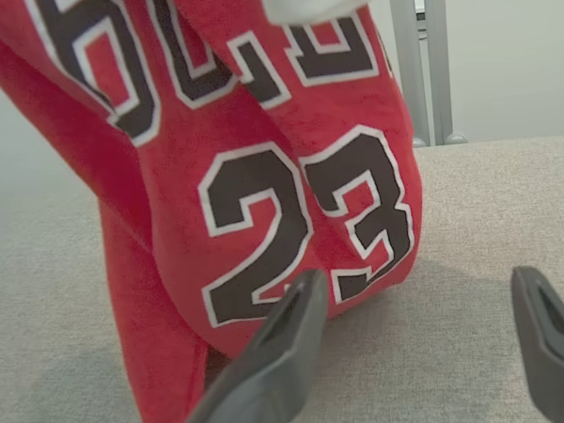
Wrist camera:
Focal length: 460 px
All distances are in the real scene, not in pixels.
How far is the spot at pixel (193, 174) to the spot at pixel (113, 67)?
4.0 cm
Find the real distance, not the image one, between the spot at pixel (552, 119) and the spot at pixel (148, 377).
72.2 cm
What distance is the spot at pixel (429, 397) from the camera at?
21.3 cm
Quick one: depth of the spot at pixel (459, 194)?
35.4 cm
What's the length of the vector from the spot at pixel (429, 397) to the spot at pixel (459, 194)?
19.0 cm
